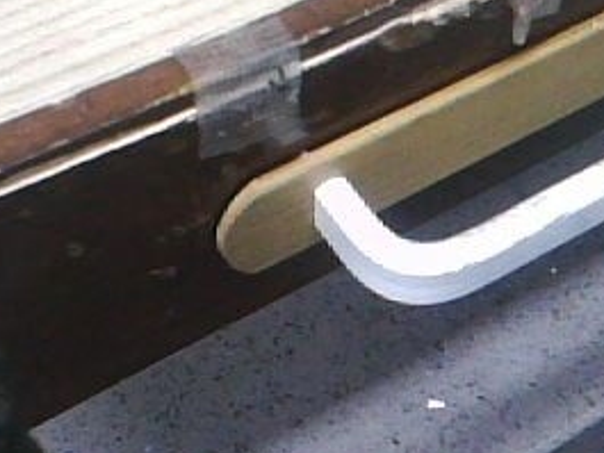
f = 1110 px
(1) Report the depth value at point <379, 269>.
Solution: About 20.6 centimeters.
(2) If I'm looking through this camera, how far away is point <413, 440>?
Solution: Looks like 34.5 centimeters.
(3) Point <55, 42> to point <559, 333>, how far?
Solution: Estimated: 18.6 centimeters.
(4) Let me know the depth of point <343, 62>.
Solution: 19.5 centimeters from the camera.
